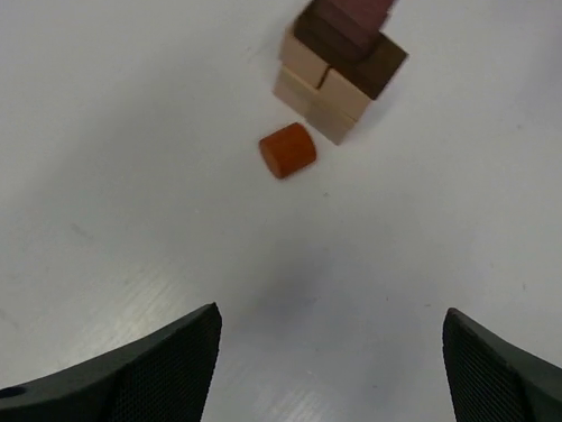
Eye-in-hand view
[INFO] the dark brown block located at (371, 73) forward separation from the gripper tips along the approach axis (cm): 16
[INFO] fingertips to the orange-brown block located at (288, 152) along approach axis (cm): 16
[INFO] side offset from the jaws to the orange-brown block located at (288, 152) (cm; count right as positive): -3
